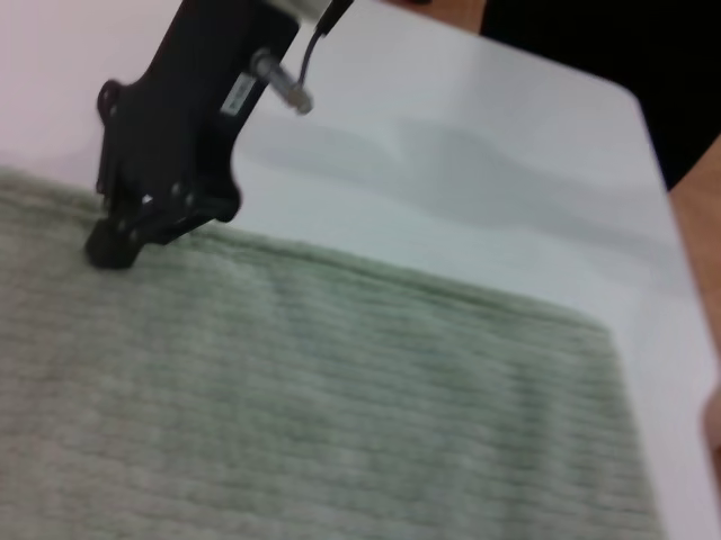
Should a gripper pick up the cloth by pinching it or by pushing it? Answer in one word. Pinching
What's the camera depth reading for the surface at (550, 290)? 41.5 cm
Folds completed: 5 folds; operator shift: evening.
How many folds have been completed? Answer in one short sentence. 5 folds have been completed.
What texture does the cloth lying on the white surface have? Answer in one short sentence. It has a ribbed texture with rows of fine ridges.
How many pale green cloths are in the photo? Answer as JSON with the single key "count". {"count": 1}
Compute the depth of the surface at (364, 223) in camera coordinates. 41.2 cm
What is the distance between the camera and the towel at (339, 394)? 30.6 cm
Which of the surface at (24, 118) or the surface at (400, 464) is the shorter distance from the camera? the surface at (400, 464)
